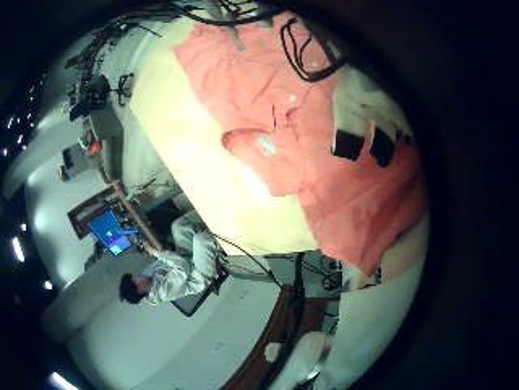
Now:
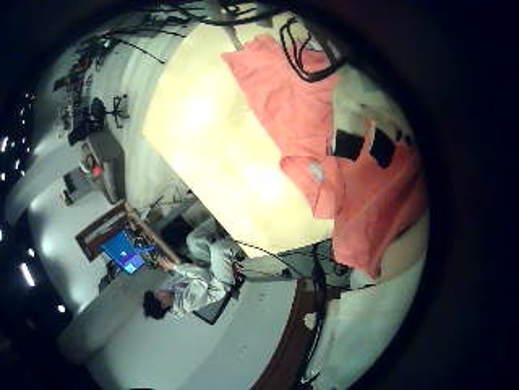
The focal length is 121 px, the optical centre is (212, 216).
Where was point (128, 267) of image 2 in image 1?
[114, 248]
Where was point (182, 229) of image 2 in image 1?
[169, 214]
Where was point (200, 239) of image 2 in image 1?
[184, 227]
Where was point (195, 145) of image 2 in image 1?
[173, 118]
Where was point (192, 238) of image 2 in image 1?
[177, 225]
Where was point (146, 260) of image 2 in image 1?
[132, 243]
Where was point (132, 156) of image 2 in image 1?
[130, 135]
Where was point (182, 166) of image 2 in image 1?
[160, 142]
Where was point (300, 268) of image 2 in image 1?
[282, 276]
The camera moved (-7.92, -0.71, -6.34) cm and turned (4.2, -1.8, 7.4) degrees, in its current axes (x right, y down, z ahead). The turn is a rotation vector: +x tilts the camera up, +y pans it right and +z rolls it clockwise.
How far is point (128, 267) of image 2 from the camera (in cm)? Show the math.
Match in image 1: (114, 248)
Lens distortion: too large to triangulate
Depth ≈ 148.6 cm
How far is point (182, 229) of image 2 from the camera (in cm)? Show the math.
Match in image 1: (169, 214)
Lens distortion: small
Corrected for the turn = (169, 214) rotated by (-4.2, 1.8, -7.4) degrees = (174, 228)
Disparity in x = 174 - 182 = -8 px, too small to triangulate
Depth ≈ 199.5 cm
